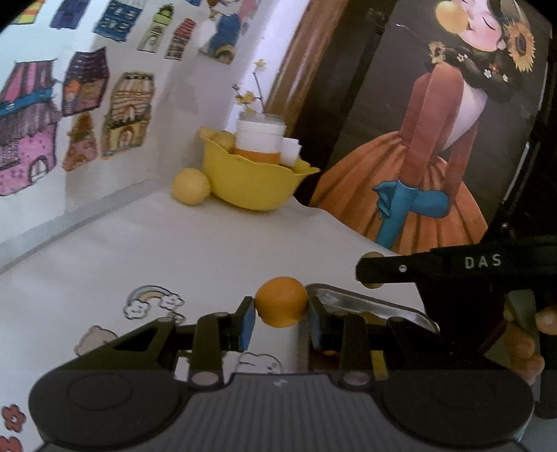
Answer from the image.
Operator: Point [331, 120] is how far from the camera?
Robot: around 26.6 in
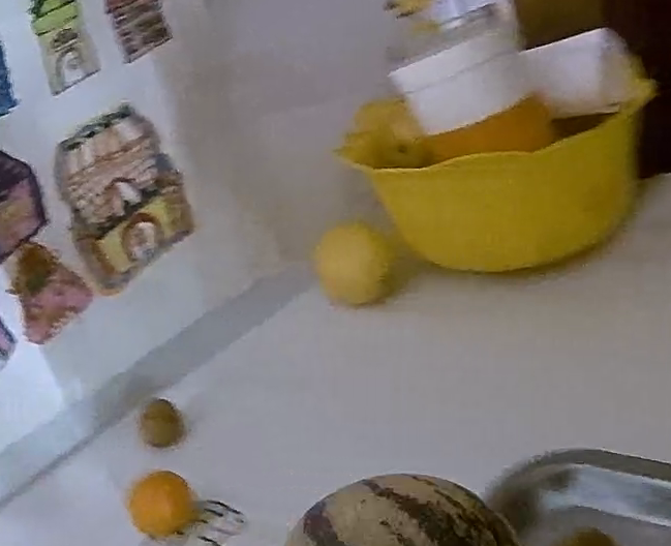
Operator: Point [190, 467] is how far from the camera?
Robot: around 16.8 in
